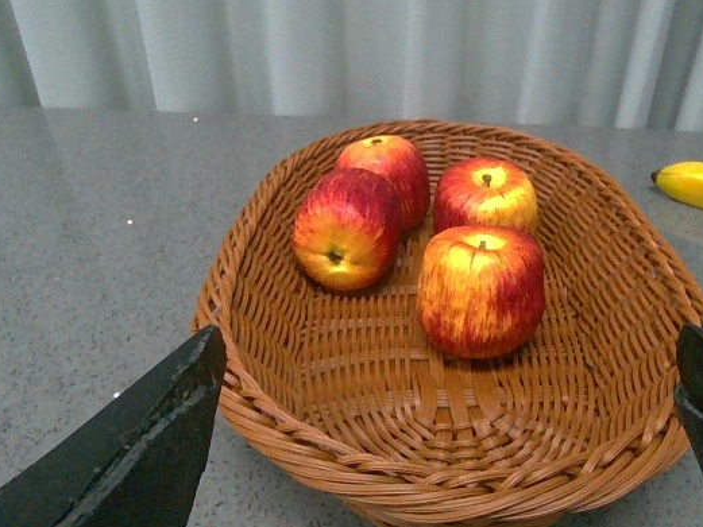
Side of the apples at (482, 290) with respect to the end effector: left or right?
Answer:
right
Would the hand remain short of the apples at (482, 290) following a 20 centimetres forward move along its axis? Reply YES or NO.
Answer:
NO
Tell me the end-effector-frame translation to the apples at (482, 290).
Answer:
right 3.3 centimetres, then down 8.7 centimetres, then forward 12.8 centimetres
